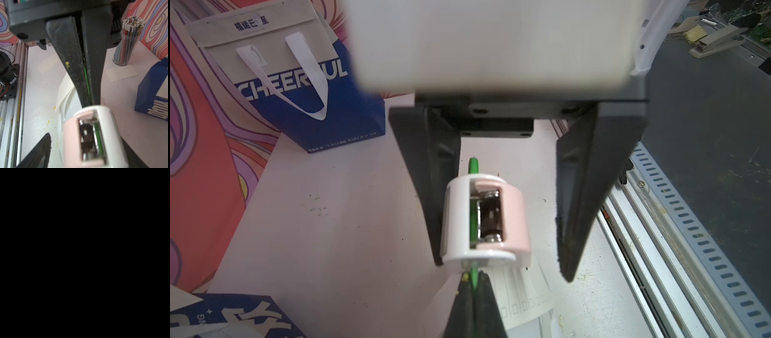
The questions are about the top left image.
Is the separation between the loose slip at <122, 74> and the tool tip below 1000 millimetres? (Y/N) Y
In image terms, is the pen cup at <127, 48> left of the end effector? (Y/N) N
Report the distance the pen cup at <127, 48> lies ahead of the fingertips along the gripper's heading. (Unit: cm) 37.9
